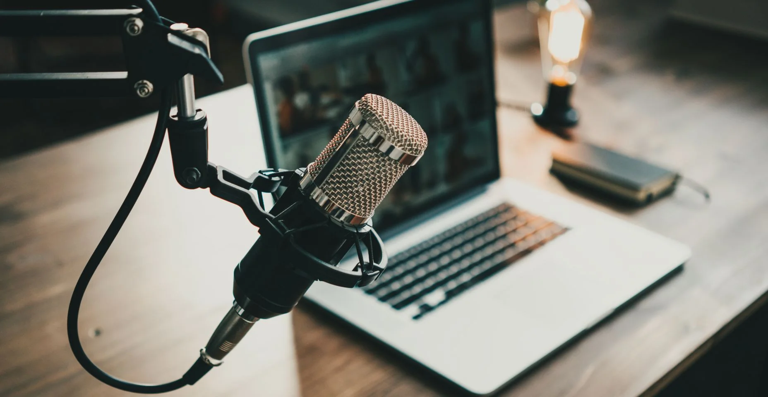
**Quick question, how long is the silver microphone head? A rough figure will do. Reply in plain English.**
It's 76mm long.

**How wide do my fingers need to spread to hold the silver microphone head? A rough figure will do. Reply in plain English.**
I'd put it at 46mm.

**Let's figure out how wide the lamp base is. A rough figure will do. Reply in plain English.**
I'd put it at 62mm.

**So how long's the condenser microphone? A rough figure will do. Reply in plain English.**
It's about 195mm long.

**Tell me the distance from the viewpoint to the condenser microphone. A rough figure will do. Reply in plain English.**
Looks like 640mm.

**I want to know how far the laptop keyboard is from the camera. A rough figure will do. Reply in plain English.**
Close to 1016mm.

